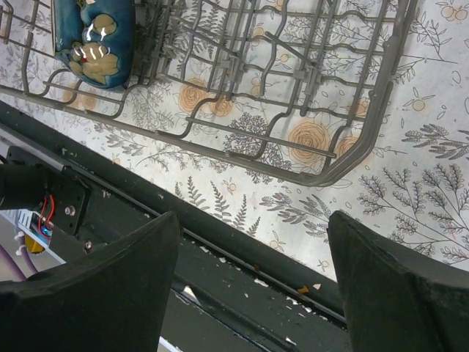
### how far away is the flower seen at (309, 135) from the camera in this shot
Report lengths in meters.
0.299 meters

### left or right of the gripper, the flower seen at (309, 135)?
Right

